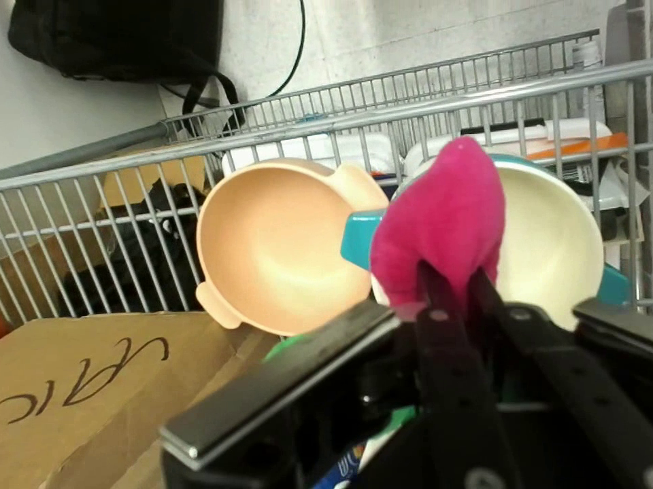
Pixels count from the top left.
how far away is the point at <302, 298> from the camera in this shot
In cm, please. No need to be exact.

Around 37 cm

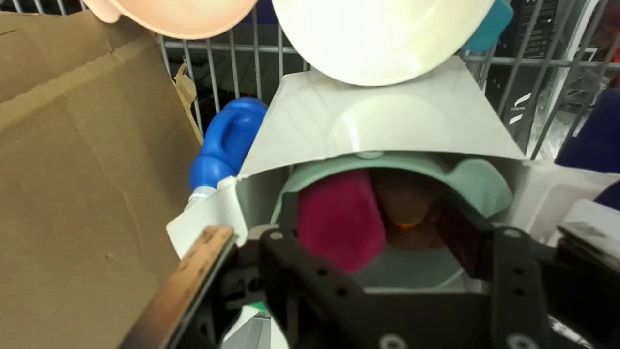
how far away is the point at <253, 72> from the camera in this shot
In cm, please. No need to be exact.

Around 31 cm

